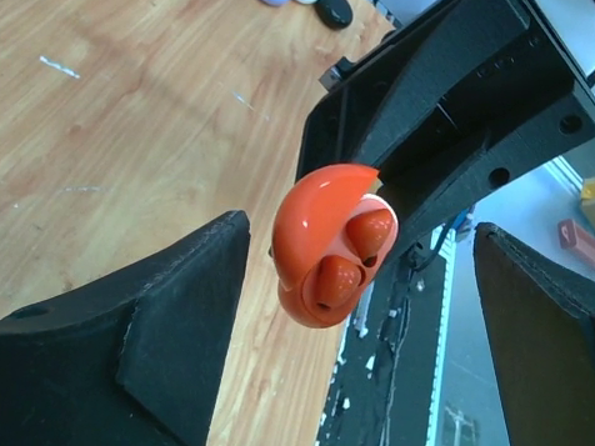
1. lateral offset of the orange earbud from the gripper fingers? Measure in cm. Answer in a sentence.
My estimate is 0.6 cm to the left.
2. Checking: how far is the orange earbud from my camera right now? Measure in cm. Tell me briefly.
Estimated at 14.3 cm.
